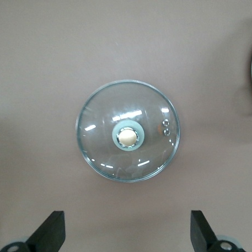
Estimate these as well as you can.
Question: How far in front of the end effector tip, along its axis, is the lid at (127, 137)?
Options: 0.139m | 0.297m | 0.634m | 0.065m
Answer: 0.297m

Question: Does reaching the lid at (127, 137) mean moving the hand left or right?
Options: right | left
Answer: left

